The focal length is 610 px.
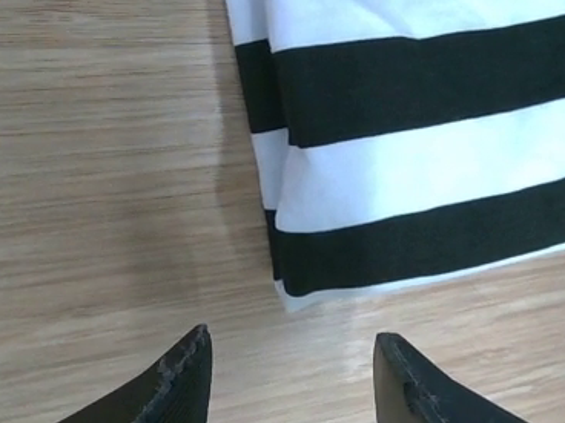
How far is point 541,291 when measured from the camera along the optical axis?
192 millimetres

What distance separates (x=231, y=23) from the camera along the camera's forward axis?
0.458ft

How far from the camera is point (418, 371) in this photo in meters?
0.111

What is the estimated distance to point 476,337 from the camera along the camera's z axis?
0.619 feet

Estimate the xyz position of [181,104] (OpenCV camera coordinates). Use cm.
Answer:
(-2.3, -2.4, 14.4)

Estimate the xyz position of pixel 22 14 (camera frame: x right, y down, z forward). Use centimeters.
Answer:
(-5.3, -4.0, 13.0)

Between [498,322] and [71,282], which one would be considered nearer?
[71,282]

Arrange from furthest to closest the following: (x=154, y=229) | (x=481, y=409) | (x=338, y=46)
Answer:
(x=154, y=229)
(x=338, y=46)
(x=481, y=409)

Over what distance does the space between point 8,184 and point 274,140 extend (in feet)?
0.198

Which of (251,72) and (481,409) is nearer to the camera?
(481,409)

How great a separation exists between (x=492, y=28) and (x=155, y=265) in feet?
0.322

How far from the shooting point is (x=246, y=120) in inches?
5.88

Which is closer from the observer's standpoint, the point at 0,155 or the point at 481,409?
the point at 481,409

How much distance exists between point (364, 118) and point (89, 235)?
0.069 m

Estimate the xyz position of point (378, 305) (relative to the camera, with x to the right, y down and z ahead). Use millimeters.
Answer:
(28, 28, 174)

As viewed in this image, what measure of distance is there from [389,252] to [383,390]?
1.26 inches

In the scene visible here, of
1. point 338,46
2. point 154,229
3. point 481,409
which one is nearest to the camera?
point 481,409

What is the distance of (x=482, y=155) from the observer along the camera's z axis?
14.0 centimetres

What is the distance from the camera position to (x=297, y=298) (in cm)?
14.5

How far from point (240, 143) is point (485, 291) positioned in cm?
9.2

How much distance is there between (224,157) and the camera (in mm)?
150

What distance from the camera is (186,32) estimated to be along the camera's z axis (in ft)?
0.462

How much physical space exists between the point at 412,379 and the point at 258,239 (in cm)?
6.3
